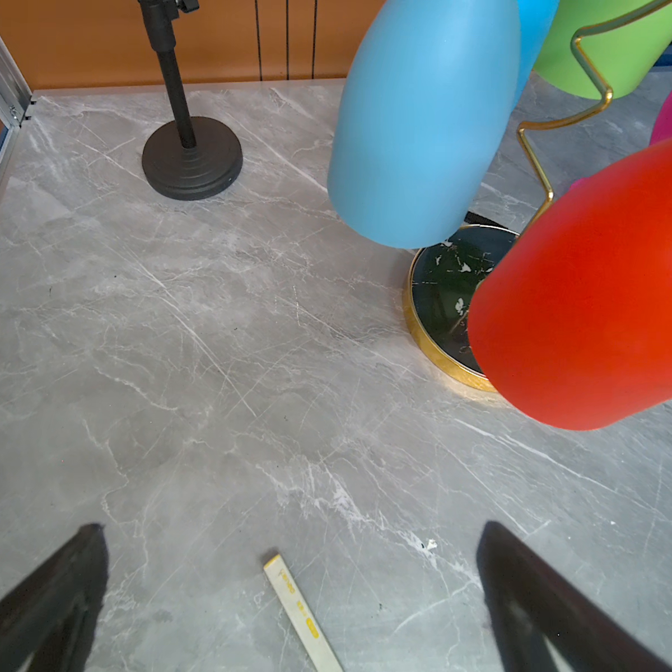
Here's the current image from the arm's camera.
**Question:** the pale strip less than 5.9 in from the end effector fingertips
Return a boolean.
**Answer:** false

